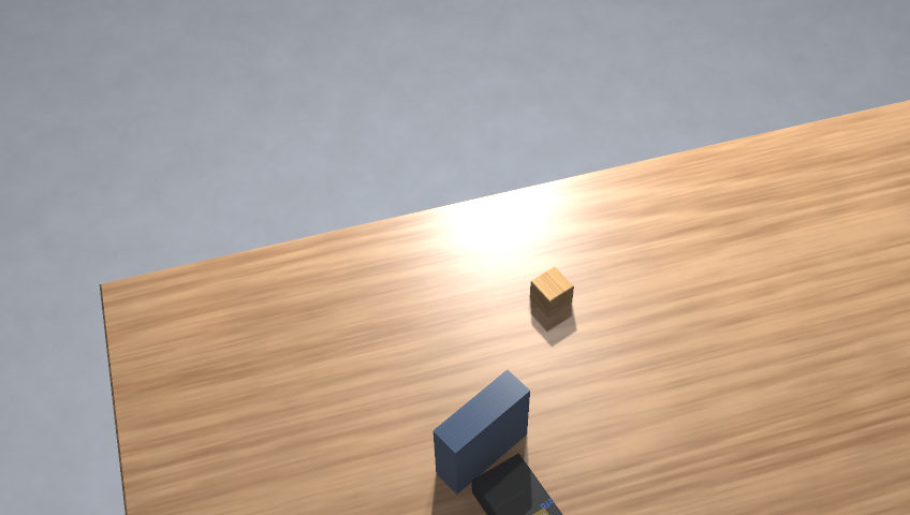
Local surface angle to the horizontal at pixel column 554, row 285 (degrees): 0
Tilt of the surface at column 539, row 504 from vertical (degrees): 90
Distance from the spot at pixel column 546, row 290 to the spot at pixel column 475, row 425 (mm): 161
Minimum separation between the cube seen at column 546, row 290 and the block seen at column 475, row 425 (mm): 95
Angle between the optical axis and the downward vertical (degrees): 36
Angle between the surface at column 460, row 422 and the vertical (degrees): 90
